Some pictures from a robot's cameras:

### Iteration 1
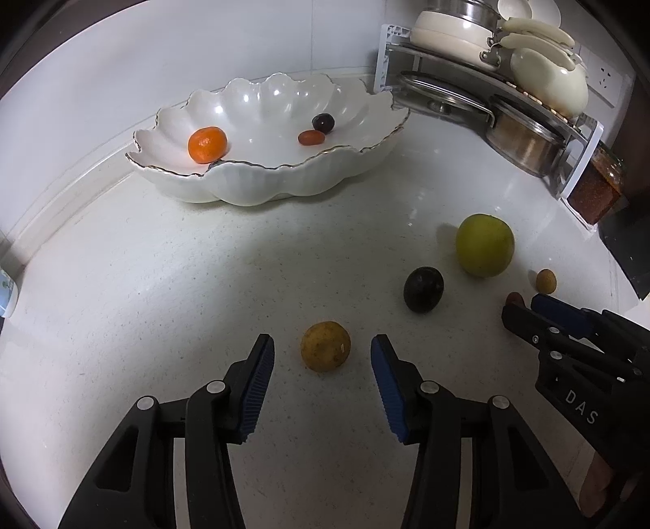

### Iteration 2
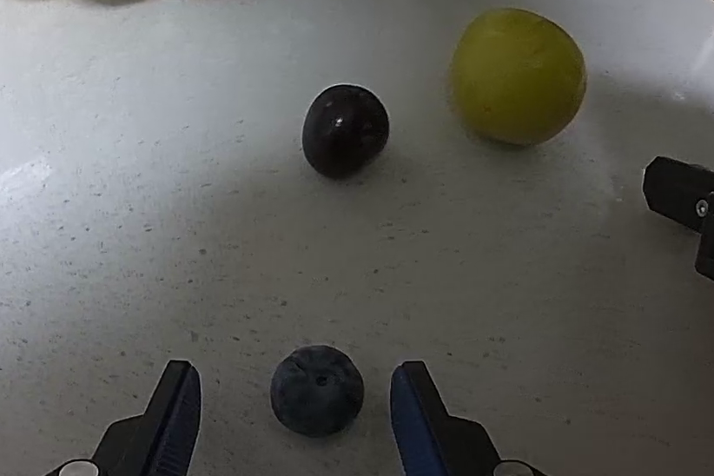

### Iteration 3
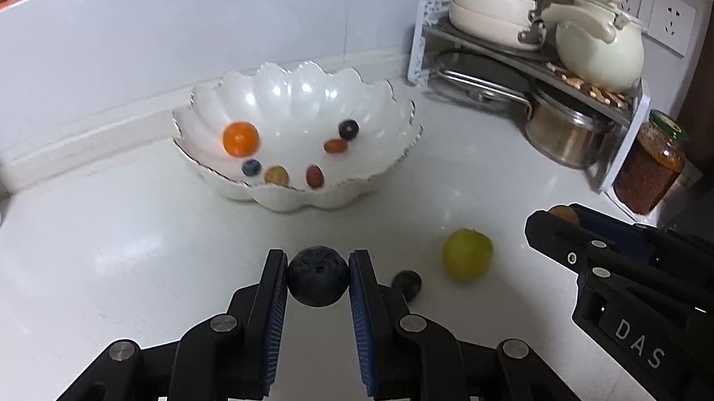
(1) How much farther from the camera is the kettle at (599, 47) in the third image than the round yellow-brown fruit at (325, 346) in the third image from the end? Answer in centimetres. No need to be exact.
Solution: 20 cm
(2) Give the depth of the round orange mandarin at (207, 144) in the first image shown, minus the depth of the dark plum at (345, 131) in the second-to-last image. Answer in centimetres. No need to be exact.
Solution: 6 cm
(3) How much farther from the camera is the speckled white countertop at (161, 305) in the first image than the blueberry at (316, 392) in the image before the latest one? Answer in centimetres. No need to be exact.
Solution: 3 cm
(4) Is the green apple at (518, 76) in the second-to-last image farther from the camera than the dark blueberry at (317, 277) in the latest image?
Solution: yes
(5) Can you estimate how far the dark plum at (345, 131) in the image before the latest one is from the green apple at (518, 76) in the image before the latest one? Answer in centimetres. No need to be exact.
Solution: 6 cm
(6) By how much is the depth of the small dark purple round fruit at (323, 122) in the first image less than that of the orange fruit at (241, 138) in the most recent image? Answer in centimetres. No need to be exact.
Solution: 14 cm
